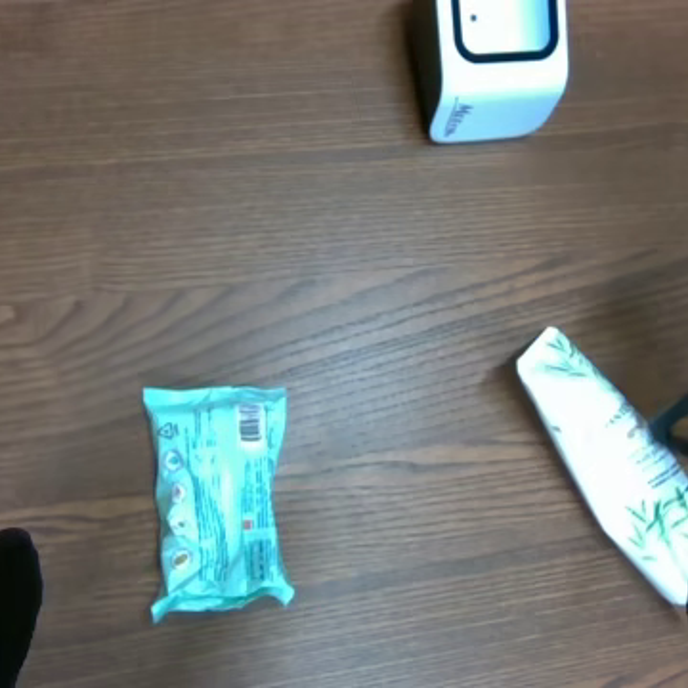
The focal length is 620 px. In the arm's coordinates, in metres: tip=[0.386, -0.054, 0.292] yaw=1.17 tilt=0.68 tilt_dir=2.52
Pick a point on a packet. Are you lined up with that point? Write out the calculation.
Packet: pixel (218, 427)
Spot straight below the gripper: (266, 499)
Error right in the image ≈ -0.030 m
Error up in the image ≈ 0.042 m
Image right, in the arm's axes = (cos(yaw), sin(yaw)) = (cos(1.17), sin(1.17)) = (0.390, 0.921)
Image up, in the arm's axes = (-sin(yaw), cos(yaw)) = (-0.921, 0.390)
Move = error right · image right + error up · image up = -0.030 · (0.390, 0.921) + 0.042 · (-0.921, 0.390) = (-0.050, -0.011) m
Goal = tip + move = (0.386, -0.054) + (-0.050, -0.011) = (0.336, -0.065) m
Distance to move = √((-0.050)² + (-0.011)²) = 0.051 m
Lined up (within 0.02 m)? 0.051 ≥ 0.02, so no
